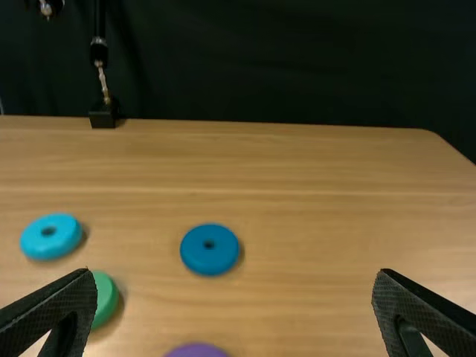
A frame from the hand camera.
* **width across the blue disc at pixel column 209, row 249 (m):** 0.066
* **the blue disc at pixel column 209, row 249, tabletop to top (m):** 0.020
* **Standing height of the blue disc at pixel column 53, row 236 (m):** 0.020
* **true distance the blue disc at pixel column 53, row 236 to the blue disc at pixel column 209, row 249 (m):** 0.178
